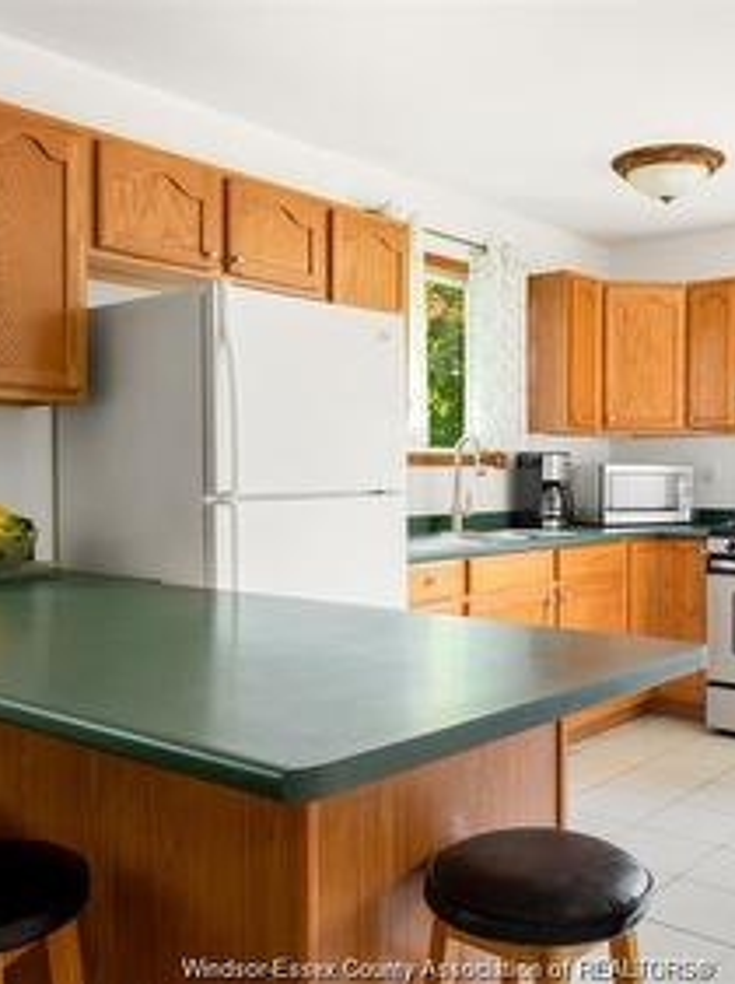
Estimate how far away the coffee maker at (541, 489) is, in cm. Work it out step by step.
Edge pixels: (546, 450), (546, 528)
Actual span ≈ 38.0 cm
Apparent span = 528 − 450 = 78 px
Focal length ≈ 1010 px
Depth = focal length × actual span / apparent span = 1010 × 38.0 / 78 = 492.1 cm
